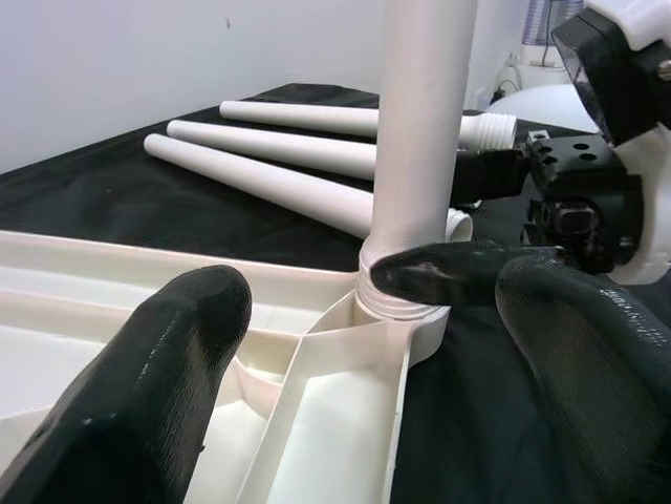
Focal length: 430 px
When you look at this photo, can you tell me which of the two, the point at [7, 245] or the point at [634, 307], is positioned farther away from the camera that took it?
point at [7, 245]
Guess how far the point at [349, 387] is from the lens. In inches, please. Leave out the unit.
8.2
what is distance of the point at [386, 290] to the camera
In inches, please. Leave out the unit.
8.2
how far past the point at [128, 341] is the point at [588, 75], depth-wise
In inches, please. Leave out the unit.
3.3
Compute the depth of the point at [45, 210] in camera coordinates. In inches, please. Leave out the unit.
15.5
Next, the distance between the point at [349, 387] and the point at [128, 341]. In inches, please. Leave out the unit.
6.3
